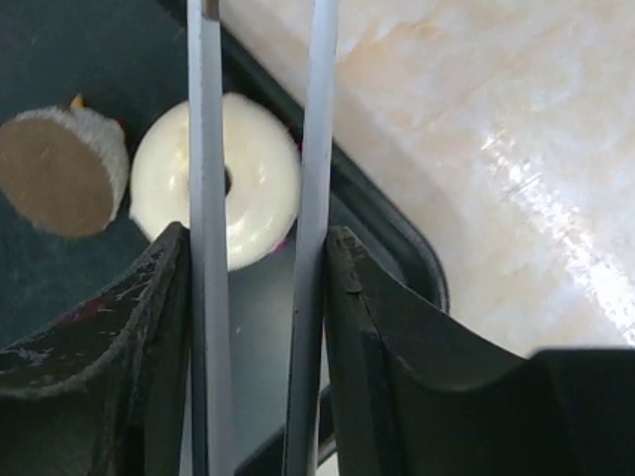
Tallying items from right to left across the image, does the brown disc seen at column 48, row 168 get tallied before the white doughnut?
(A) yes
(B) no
B
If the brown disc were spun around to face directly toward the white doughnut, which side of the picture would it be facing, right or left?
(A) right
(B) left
A
